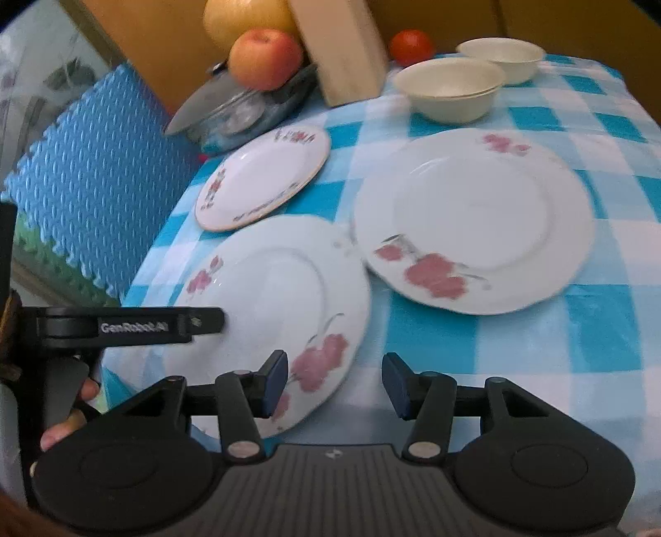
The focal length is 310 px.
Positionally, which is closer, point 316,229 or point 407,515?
point 407,515

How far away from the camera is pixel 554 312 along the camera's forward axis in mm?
147

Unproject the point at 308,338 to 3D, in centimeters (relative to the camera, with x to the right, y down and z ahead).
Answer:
(-1.5, 3.2, 19.0)

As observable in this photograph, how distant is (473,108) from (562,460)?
0.933 ft

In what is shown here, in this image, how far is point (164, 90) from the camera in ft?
1.831

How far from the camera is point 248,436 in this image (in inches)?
2.41

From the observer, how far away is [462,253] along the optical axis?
182 millimetres

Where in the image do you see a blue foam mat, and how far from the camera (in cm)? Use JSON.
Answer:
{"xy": [99, 165], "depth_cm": 53.0}

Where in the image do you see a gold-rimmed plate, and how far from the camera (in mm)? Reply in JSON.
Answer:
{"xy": [265, 176], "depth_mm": 324}

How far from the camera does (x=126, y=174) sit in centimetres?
61.1

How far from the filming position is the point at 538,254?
157mm

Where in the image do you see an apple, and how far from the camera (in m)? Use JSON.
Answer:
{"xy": [265, 58], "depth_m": 0.256}

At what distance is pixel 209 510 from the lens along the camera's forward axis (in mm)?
38

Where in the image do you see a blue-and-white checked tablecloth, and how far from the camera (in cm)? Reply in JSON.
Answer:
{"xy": [537, 343], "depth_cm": 14.3}

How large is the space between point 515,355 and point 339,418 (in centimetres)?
10.6

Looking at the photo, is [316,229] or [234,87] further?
[234,87]

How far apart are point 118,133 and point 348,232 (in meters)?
0.719

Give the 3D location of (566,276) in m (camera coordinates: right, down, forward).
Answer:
(0.132, -0.006, 0.138)

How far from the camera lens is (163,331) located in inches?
5.37

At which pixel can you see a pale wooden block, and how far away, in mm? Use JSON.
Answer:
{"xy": [339, 46], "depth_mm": 298}

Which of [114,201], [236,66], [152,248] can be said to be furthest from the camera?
[114,201]

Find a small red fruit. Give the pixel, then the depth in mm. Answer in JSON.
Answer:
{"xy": [411, 46], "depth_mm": 336}

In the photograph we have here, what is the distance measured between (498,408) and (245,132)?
43.0cm
